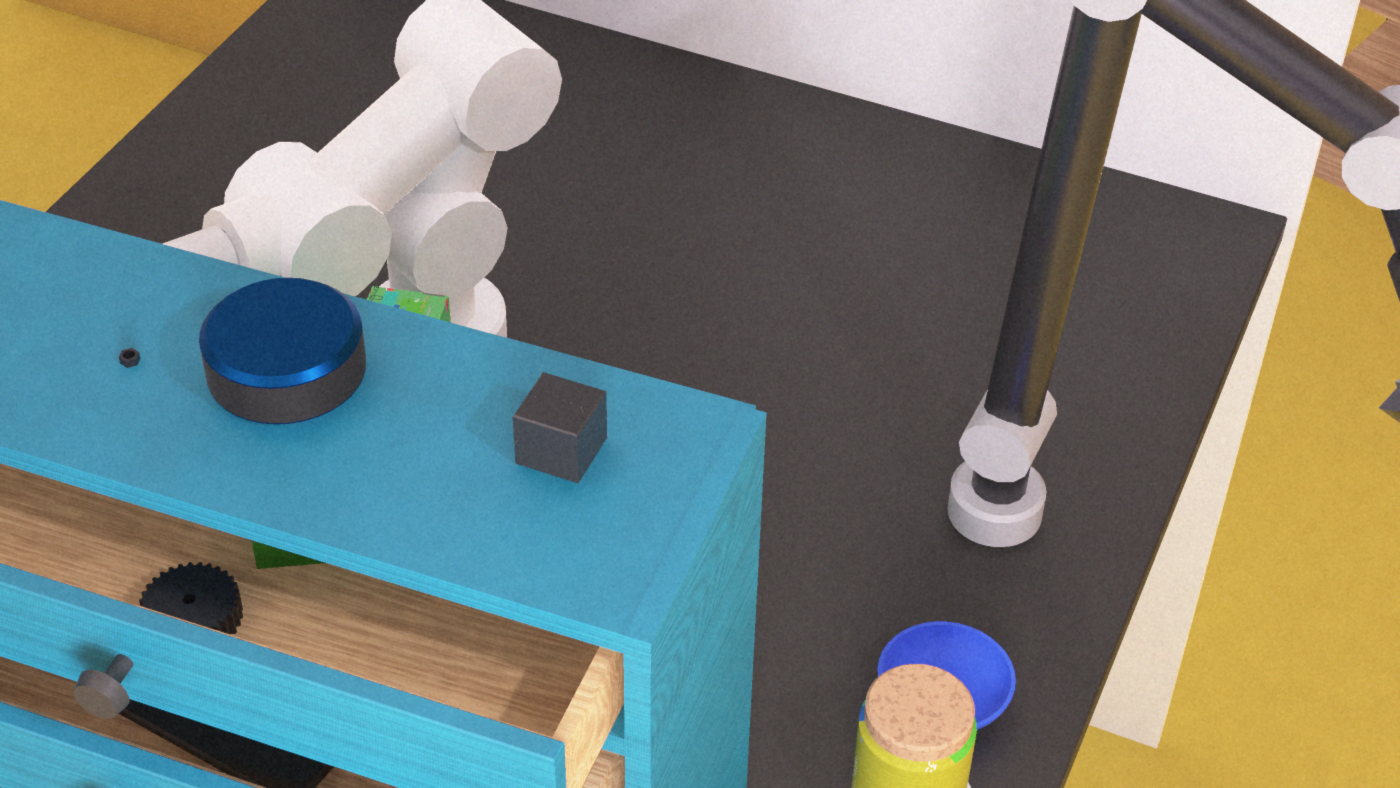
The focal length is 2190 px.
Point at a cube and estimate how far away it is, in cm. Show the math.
Location: (560, 427)
Opposite edges: (545, 472), (574, 381)
Size in pixels = √((574 - 545)² + (472 - 381)²) = 96 px
Physical size ≈ 4.9 cm
Depth = focal length × physical size / size in pixels = 2190 × 4.9 / 96 = 111.8 cm
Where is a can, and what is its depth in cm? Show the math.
Location: (283, 350)
Opposite edges: (203, 364), (363, 337)
Size in pixels = √((363 - 203)² + (364 - 337)²) = 162 px
Physical size ≈ 8.3 cm
Depth = focal length × physical size / size in pixels = 2190 × 8.3 / 162 = 112.2 cm
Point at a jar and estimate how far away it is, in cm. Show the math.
Location: (915, 731)
Opposite edges: (858, 725), (976, 725)
Size in pixels = 976 - 858 = 118 px
Physical size ≈ 7.5 cm
Depth = focal length × physical size / size in pixels = 2190 × 7.5 / 118 = 139.2 cm
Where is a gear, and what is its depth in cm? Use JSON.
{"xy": [196, 596], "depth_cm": 114.8}
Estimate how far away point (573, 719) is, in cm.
104.9
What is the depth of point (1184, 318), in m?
1.860
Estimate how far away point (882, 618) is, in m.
1.618
